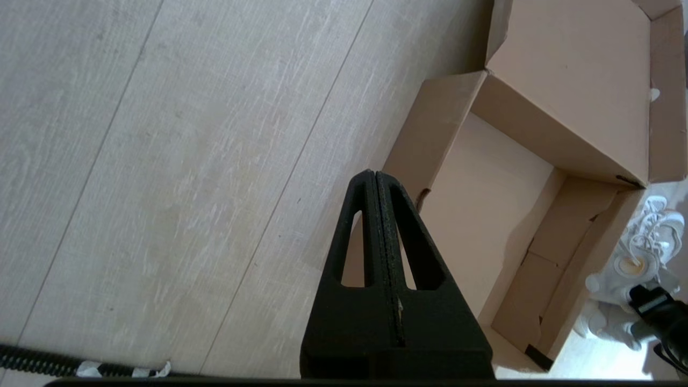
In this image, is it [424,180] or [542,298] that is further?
[542,298]

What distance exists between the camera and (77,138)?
0.385 meters

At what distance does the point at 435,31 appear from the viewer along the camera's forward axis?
487mm

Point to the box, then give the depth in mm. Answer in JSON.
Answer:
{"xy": [484, 214], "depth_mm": 576}

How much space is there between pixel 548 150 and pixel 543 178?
0.077m

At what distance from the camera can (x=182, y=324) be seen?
0.461 metres

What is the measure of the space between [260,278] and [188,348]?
0.133 meters

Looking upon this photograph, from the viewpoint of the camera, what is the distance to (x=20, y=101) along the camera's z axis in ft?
1.192

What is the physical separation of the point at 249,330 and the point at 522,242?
18.76 inches

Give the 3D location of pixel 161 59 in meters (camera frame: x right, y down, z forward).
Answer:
(-0.207, -0.157, 0.394)

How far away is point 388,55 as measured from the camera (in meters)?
0.473

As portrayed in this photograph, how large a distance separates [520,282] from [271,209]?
45.2cm

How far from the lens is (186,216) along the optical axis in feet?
1.435

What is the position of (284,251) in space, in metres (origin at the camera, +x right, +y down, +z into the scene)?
(-0.083, 0.074, 0.486)

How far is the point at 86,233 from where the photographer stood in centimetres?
40.6

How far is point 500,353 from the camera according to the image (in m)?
0.535
